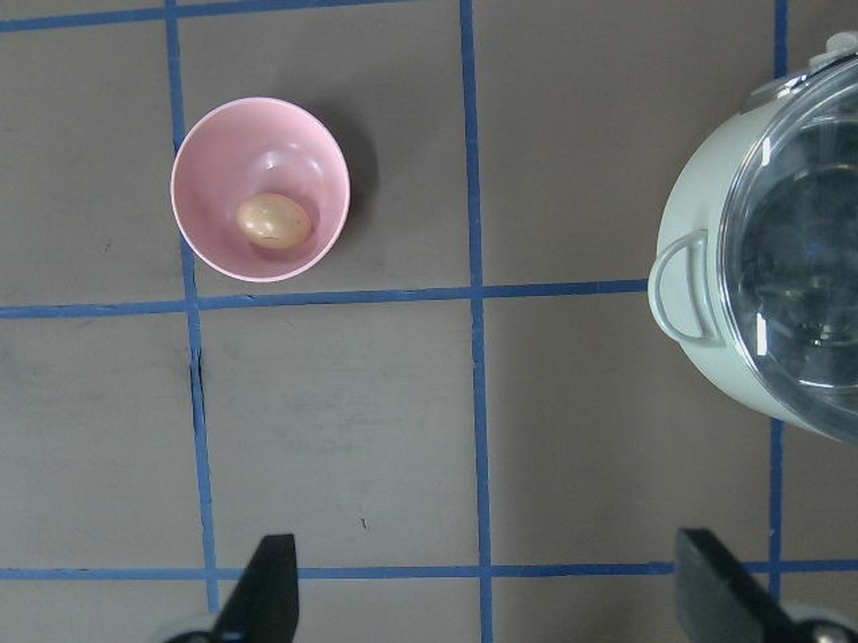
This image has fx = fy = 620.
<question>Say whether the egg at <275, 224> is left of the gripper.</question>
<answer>yes</answer>
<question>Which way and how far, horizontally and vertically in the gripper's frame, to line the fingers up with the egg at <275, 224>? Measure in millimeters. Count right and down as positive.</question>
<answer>[-133, -100]</answer>
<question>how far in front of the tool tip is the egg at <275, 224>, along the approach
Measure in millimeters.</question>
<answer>326</answer>
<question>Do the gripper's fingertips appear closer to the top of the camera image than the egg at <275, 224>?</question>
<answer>no</answer>
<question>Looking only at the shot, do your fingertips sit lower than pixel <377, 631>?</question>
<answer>no</answer>
